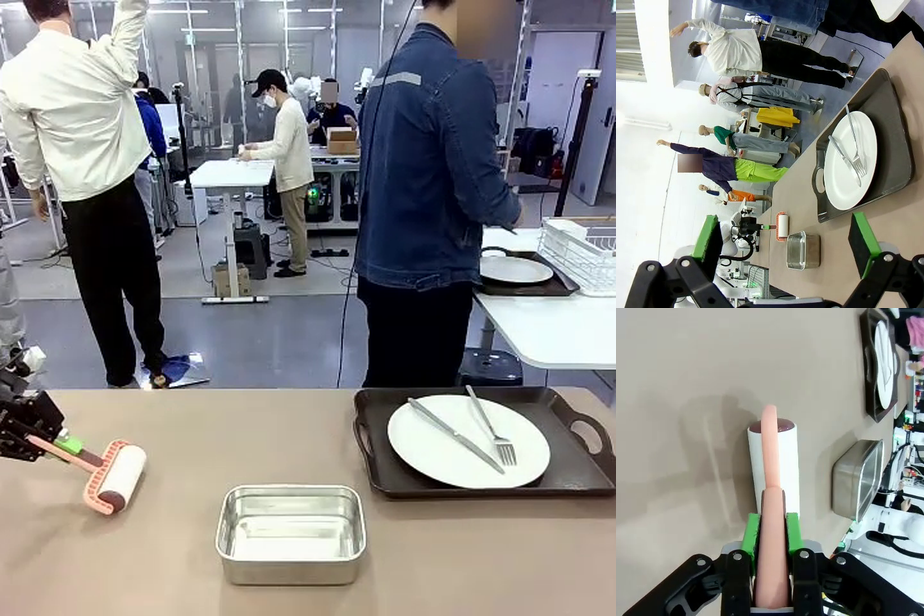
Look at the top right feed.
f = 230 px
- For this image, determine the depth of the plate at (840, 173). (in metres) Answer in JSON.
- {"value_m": 0.623}
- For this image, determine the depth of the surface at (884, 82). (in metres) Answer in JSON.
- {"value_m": 0.483}
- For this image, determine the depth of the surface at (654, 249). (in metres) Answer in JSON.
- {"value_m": 4.079}
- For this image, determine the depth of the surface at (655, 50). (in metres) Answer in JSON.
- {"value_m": 3.121}
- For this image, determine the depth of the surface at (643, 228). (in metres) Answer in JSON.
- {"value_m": 4.159}
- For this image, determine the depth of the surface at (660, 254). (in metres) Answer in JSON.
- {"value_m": 4.104}
